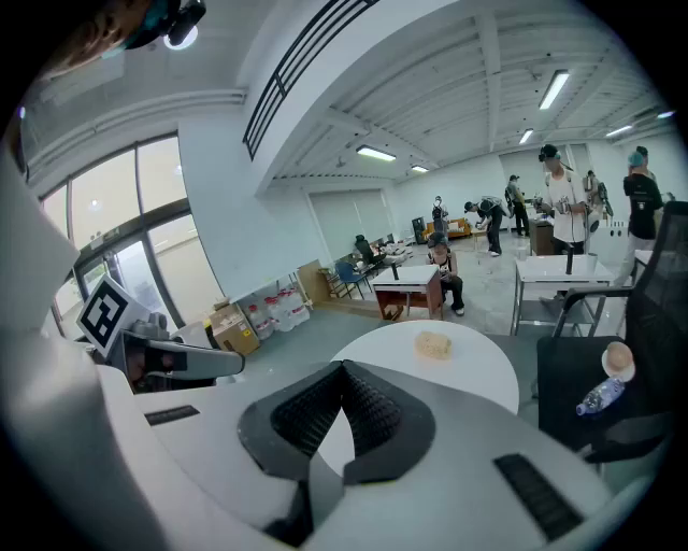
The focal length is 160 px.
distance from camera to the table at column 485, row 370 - 0.27 m
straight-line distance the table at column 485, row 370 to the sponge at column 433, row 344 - 0.14 m
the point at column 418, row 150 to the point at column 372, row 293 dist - 3.87 m
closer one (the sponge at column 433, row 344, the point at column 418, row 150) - the sponge at column 433, row 344
